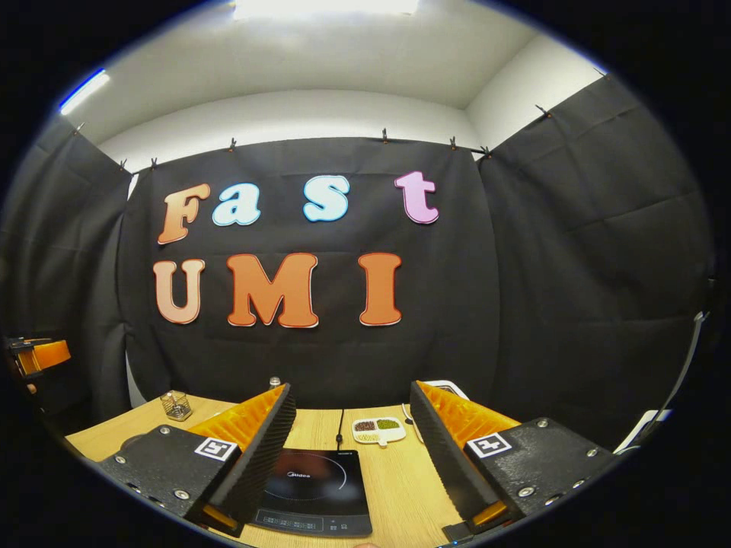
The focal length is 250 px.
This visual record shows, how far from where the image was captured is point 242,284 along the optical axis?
2.852ft

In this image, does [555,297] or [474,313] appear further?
[474,313]

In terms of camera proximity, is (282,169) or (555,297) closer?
(555,297)

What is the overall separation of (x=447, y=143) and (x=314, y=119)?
33.63 inches

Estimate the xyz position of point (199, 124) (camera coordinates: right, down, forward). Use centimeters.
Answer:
(-116.0, -124.4, 109.6)

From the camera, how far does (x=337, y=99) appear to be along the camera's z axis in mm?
1314

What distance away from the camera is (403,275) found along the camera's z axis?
94.7 cm

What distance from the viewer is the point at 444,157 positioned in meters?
1.095

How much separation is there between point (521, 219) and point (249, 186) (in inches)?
47.91

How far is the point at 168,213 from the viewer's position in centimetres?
84.8

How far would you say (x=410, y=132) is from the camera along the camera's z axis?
133.1 cm

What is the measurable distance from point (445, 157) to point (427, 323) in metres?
0.941

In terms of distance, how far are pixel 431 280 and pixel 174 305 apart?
1.093 metres

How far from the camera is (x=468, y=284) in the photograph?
0.959 metres

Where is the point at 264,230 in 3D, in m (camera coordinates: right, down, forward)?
(-0.408, -0.205, 0.918)

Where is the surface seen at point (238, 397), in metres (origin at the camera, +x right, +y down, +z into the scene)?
(-0.526, 0.593, 0.798)

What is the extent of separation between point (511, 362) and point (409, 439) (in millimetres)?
582

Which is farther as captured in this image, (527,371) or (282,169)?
(282,169)

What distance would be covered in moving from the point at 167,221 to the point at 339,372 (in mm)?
1103

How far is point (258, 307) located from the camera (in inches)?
34.06

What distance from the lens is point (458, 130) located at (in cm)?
140.9
